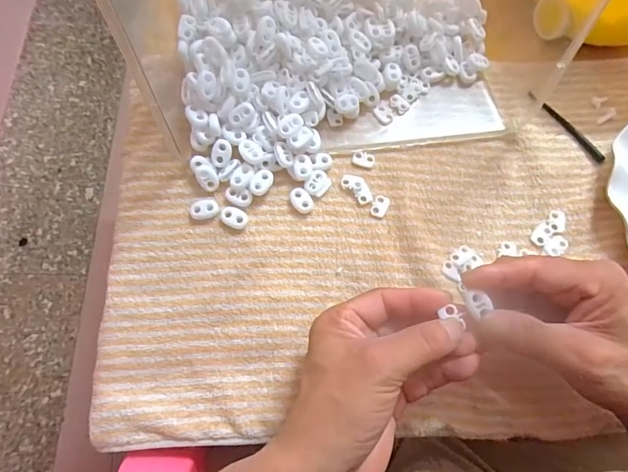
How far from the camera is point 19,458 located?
733 millimetres

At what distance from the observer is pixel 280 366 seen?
0.992 ft

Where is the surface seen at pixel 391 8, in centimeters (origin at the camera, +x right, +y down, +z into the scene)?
(6.7, -19.7, 35.0)

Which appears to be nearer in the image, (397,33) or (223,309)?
(223,309)

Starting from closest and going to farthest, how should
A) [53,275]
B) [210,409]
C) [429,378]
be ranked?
[429,378] < [210,409] < [53,275]

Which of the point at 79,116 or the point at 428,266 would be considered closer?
the point at 428,266

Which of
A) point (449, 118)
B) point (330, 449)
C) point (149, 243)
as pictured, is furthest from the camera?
point (449, 118)

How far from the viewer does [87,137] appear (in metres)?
0.92

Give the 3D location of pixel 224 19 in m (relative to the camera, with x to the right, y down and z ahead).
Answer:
(-0.070, -0.168, 0.318)

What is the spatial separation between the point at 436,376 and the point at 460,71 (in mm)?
265

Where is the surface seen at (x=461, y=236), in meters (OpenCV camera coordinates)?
(0.121, 0.000, 0.334)

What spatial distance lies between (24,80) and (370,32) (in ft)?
3.23

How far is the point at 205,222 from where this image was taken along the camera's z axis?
0.33 m

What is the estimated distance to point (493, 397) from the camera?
0.30 m

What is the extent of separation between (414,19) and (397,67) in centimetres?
4.6

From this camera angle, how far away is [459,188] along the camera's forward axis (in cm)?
34.5

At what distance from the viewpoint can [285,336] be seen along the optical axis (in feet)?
1.01

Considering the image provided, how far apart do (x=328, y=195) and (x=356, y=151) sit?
0.05m

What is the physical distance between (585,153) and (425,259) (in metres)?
0.18

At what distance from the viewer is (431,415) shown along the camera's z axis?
0.30 meters

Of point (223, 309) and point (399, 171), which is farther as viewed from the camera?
point (399, 171)

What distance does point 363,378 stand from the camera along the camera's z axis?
21.8 cm

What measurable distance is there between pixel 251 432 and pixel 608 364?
226mm
